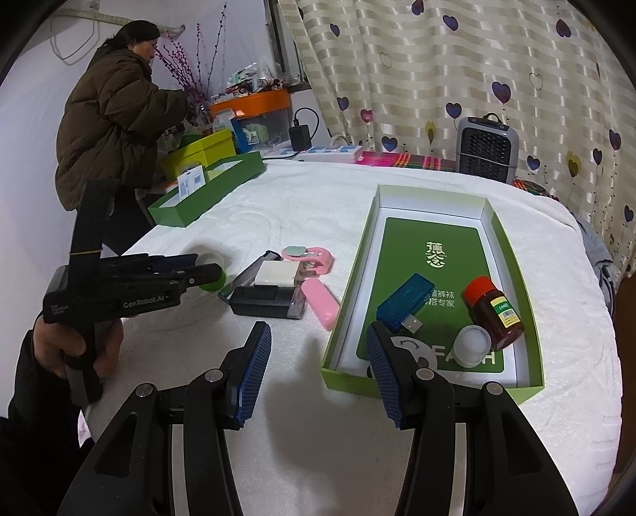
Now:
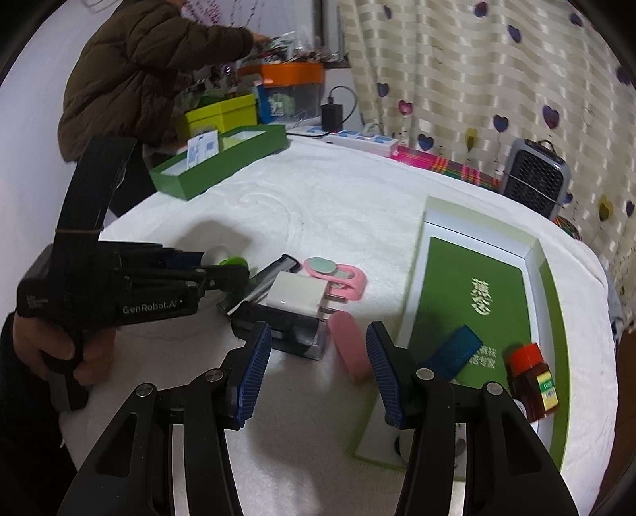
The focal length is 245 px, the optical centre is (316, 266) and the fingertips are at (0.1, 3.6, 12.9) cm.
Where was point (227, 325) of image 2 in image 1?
[228, 308]
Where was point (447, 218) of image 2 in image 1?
[400, 199]
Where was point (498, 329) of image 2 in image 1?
[455, 276]
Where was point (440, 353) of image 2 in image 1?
[394, 296]
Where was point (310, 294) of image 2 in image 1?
[287, 272]
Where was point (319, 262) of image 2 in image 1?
[293, 249]
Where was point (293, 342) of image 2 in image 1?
[276, 306]
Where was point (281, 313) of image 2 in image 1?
[266, 288]
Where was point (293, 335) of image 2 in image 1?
[276, 301]
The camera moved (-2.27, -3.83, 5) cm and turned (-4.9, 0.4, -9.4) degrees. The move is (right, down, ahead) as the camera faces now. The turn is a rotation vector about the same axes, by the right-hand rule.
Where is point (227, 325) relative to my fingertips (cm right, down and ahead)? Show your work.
Match in image 1: (228, 308)
Lens distortion: small
Without the rotation = (228, 308) rotated by (4.9, -0.4, 9.4) degrees = (223, 272)
Disparity in y = 272 - 325 = -53 px
Pixels from centre = 272 - 266 = 6 px
Depth = (focal length · move down - pixels from centre · move ahead) / disparity = (245 · (-3.83) - 6 · 5) / (-53) = (-938.35 - 30) / (-53) = -968.35 / (-53) = 18.3 cm
Right of the camera ≈ -7.1 cm
Down from the camera ≈ 4.7 cm
Offset = (right, down, depth) - fingertips = (-7.1, 4.7, 18.3) - (0.1, 3.6, 12.9) = (-7.2, 1.1, 5.4) cm
Between the fingers? no
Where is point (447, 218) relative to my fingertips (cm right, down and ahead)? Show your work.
Match in image 1: (400, 199)
Lens distortion: too large to triangulate
Depth ≈ 23.1 cm
Right of the camera ≈ 14.0 cm
Down from the camera ≈ -5.1 cm
Offset = (right, down, depth) - fingertips = (14.0, -5.1, 23.1) - (0.1, 3.6, 12.9) = (13.9, -8.7, 10.2) cm
Between the fingers? no
